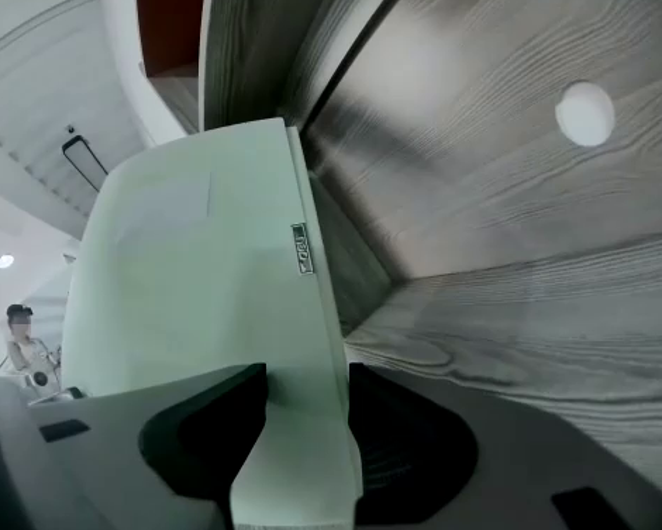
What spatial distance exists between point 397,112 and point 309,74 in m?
0.10

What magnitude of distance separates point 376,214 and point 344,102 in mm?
154

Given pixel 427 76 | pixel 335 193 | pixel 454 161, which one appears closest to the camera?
pixel 427 76

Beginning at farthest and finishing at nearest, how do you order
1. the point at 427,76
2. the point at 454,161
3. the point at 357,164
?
the point at 357,164, the point at 454,161, the point at 427,76

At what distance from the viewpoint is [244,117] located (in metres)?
0.19

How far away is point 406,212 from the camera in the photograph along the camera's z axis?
268 millimetres

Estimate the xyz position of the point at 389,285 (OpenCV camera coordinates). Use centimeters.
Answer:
(9.5, 3.3, 34.2)

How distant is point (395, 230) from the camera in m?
0.30

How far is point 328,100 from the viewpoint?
214mm

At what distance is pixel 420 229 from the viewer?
0.888 ft

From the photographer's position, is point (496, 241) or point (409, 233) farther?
point (409, 233)

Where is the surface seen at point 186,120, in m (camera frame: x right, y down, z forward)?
(-0.189, -0.197, 0.212)

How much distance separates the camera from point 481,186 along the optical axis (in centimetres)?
18.7

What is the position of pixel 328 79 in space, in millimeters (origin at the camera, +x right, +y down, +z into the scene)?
(4, -205, 190)

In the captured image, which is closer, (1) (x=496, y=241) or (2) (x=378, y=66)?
(2) (x=378, y=66)

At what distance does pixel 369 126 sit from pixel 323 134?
6.9 cm

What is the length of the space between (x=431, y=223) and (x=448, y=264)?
63mm

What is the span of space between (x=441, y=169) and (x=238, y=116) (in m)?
0.22

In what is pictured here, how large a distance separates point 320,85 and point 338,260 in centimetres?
22.2

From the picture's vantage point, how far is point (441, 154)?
19.3 cm

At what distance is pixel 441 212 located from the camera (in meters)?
0.23

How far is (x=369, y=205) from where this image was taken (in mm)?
298

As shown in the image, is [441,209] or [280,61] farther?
[441,209]
